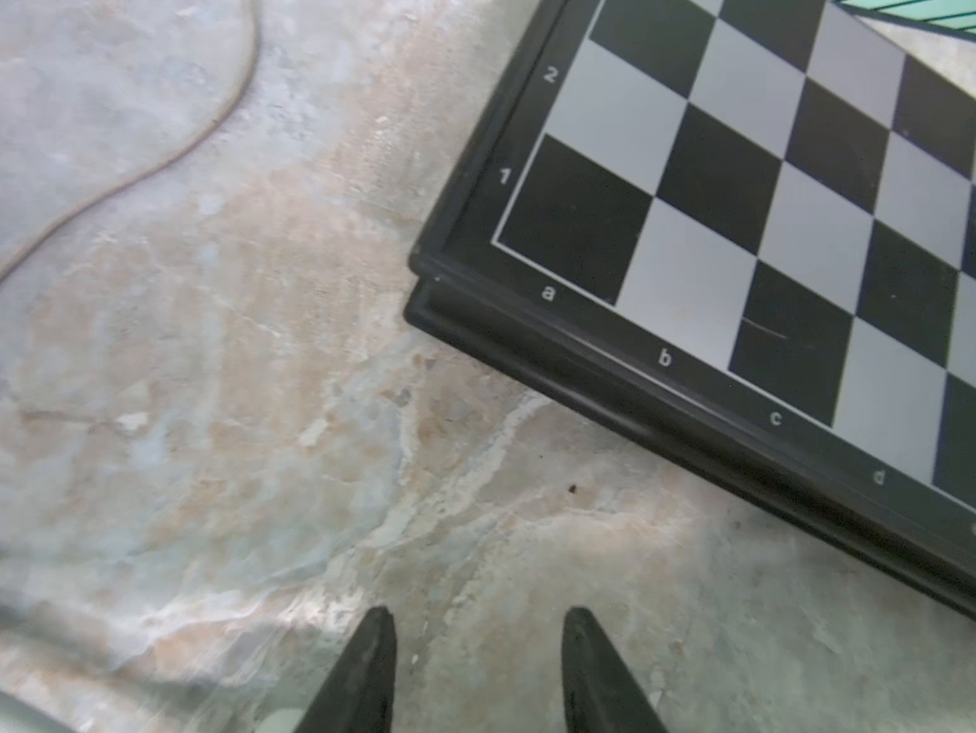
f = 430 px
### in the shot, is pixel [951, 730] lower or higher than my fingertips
lower

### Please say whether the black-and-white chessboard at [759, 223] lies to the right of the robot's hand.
yes

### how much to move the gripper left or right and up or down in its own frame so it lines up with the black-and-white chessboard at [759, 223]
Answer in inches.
right: 3.5; up: 2.8

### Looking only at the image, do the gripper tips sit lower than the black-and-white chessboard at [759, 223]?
yes

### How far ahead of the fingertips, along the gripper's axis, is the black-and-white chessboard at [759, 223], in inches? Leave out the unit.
3.1

